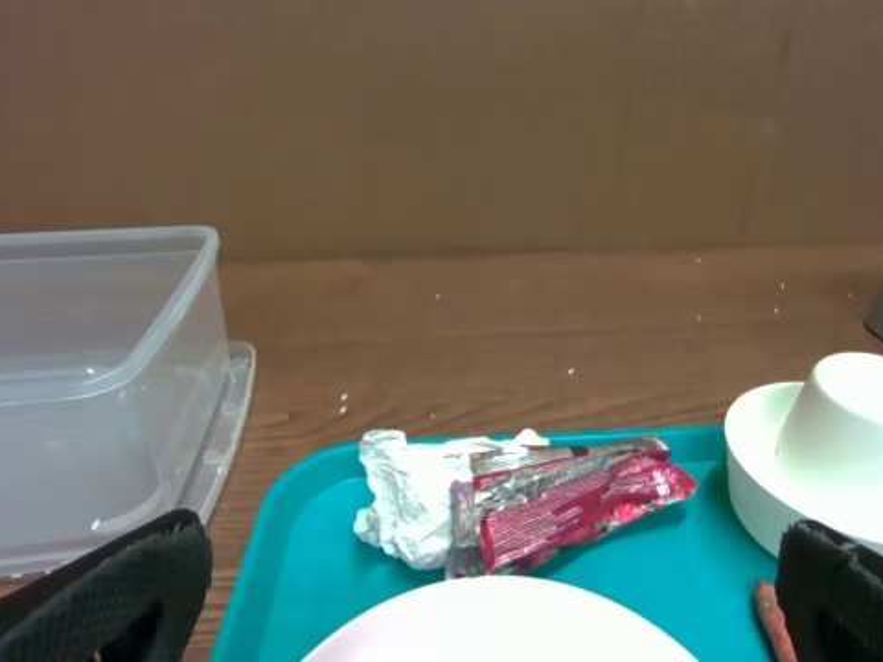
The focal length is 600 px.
Need to align with the smaller plate at pixel [484, 618]: what's my horizontal and vertical correction? -> Correction is 0.4 cm to the left and 13.4 cm down.
How far to go forward till I'm level with the smaller plate at pixel [484, 618]? -> 9.2 cm more.
